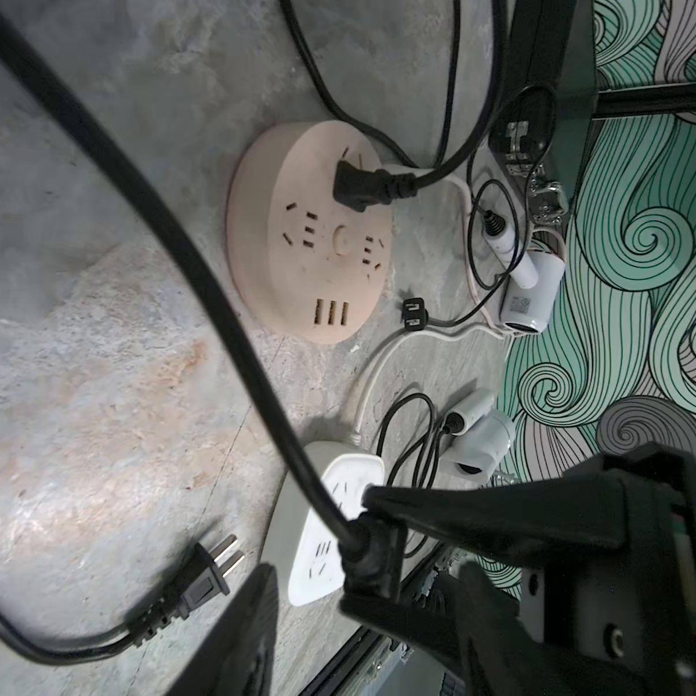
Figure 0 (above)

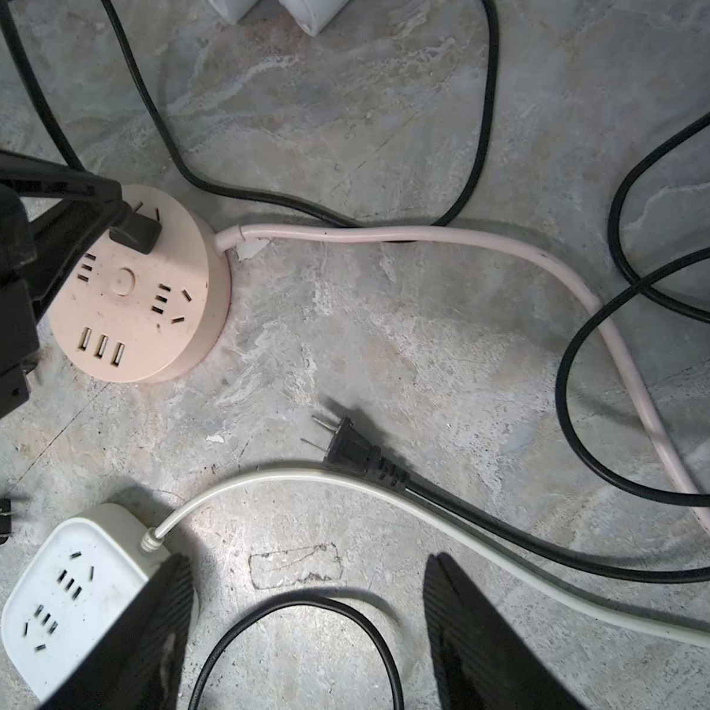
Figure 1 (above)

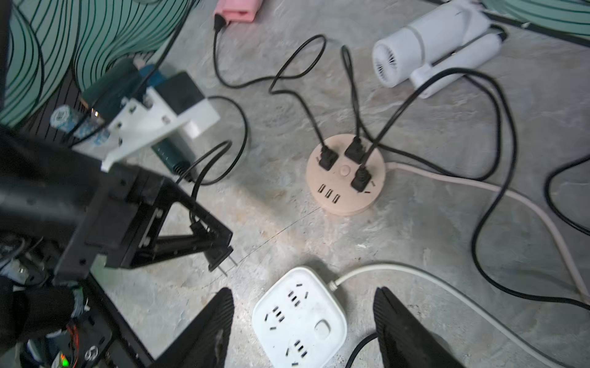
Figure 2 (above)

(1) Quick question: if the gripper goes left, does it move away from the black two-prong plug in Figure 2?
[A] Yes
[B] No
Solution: A
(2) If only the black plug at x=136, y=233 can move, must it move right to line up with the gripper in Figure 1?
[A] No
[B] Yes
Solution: B
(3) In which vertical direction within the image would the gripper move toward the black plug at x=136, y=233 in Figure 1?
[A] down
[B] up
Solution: B
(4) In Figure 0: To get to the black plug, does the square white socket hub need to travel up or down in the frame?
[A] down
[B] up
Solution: B
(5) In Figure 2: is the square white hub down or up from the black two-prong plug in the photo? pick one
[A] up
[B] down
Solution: B
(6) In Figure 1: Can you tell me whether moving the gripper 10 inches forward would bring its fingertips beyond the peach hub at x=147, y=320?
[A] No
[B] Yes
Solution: B
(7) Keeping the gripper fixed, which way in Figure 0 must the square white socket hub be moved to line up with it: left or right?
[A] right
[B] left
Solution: A
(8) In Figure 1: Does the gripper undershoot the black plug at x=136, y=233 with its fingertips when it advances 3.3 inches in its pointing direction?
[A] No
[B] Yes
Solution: B
